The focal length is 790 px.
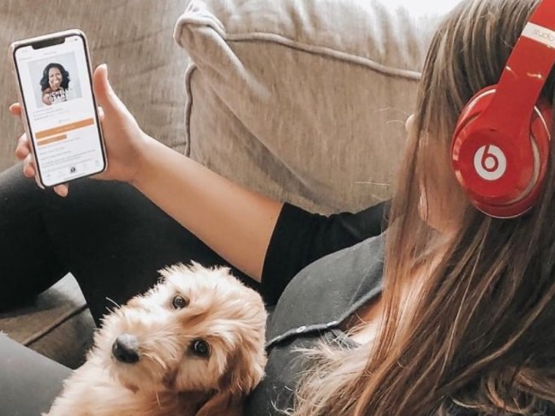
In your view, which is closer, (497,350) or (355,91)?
(497,350)

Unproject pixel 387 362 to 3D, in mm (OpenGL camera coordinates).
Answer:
(102, -143, -734)

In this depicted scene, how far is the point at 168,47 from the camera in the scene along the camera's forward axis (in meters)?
1.37

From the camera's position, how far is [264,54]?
1.13 m

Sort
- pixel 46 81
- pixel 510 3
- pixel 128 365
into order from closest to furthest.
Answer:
pixel 510 3 → pixel 128 365 → pixel 46 81

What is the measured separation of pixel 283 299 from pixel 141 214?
32 centimetres

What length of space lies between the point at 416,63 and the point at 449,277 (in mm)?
432

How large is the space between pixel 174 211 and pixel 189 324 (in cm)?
27

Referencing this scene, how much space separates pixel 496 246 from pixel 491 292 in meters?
0.04

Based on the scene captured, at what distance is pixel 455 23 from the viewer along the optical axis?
2.14 ft

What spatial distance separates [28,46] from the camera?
3.62ft

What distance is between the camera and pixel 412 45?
1.06 metres

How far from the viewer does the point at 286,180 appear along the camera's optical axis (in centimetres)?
119

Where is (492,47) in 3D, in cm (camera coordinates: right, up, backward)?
(17, 13, -62)

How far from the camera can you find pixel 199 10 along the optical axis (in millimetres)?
1167

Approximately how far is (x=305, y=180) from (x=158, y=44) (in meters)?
0.40

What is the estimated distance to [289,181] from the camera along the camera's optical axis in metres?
1.19

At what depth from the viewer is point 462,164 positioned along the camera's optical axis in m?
0.63

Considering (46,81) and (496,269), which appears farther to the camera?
(46,81)

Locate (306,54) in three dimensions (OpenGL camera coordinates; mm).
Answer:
(40, 215, -1108)

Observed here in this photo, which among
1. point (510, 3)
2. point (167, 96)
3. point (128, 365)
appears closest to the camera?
point (510, 3)

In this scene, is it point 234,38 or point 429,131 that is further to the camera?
point 234,38
